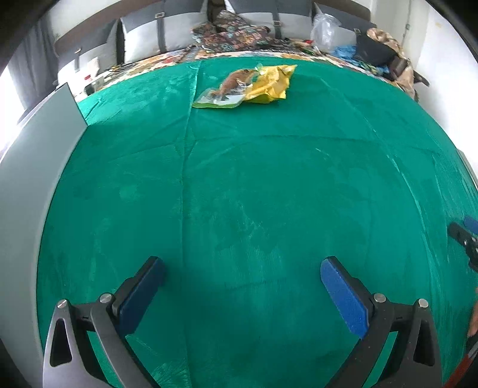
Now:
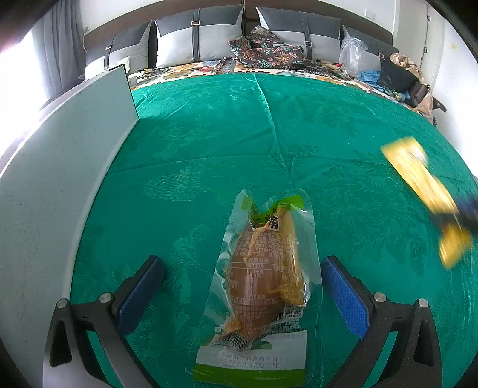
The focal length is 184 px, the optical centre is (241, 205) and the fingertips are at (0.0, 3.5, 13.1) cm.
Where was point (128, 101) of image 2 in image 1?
[75, 113]
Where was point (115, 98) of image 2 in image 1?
[63, 114]
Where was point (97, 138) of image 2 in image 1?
[48, 154]
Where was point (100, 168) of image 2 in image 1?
[53, 177]
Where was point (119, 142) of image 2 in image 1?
[68, 151]
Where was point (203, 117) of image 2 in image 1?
[134, 115]
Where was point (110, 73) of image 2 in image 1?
[58, 91]
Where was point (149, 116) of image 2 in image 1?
[95, 122]
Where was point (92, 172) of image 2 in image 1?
[47, 183]
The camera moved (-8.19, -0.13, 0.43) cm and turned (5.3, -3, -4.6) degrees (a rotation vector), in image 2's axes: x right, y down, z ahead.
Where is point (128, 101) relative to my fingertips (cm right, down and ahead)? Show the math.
In image 1: (75, 113)
Lens distortion: too large to triangulate
Depth by eye ≈ 19.4 cm
Right of the camera ≈ -16.0 cm
Down from the camera ≈ -14.9 cm
From the fingertips = (right, down, depth) - fingertips = (-16.0, -14.9, 19.4) - (0.0, 3.5, 13.1) = (-16.0, -18.4, 6.3) cm
If I closed now, would that point be between the fingertips? no
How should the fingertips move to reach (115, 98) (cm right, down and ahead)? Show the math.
In image 1: (63, 114)
Lens distortion: too large to triangulate
Depth by eye ≈ 16.2 cm
Right of the camera ≈ -15.8 cm
Down from the camera ≈ -13.5 cm
From the fingertips = (right, down, depth) - fingertips = (-15.8, -13.5, 16.2) - (0.0, 3.5, 13.1) = (-15.8, -17.0, 3.1) cm
If I closed now, would that point be between the fingertips? no
